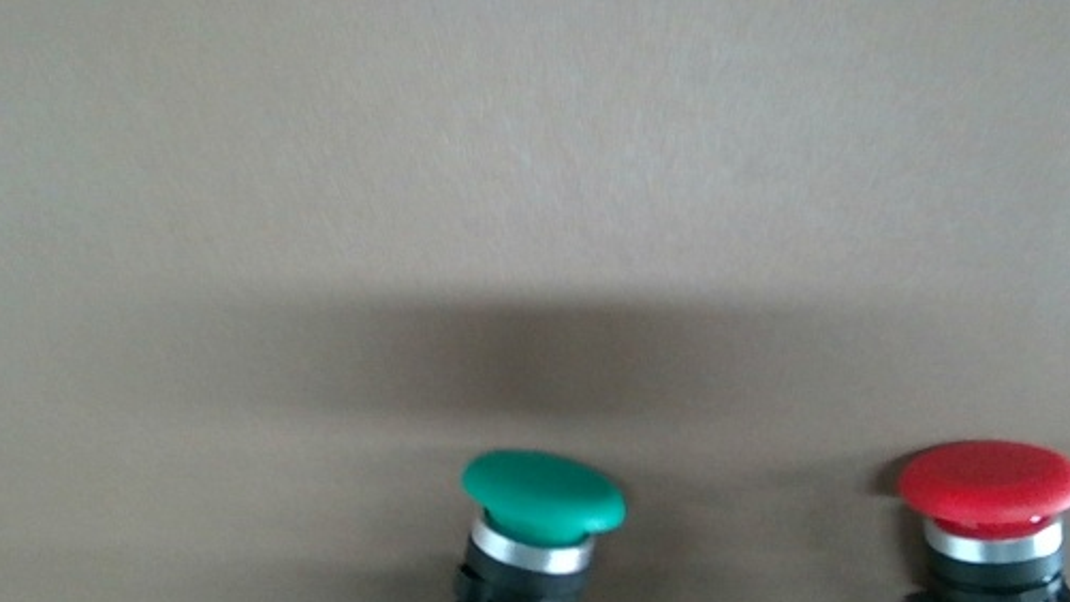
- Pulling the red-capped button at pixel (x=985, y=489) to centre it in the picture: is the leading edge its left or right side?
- left
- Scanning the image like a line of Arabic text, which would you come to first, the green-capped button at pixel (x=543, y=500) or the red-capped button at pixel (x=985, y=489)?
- the red-capped button
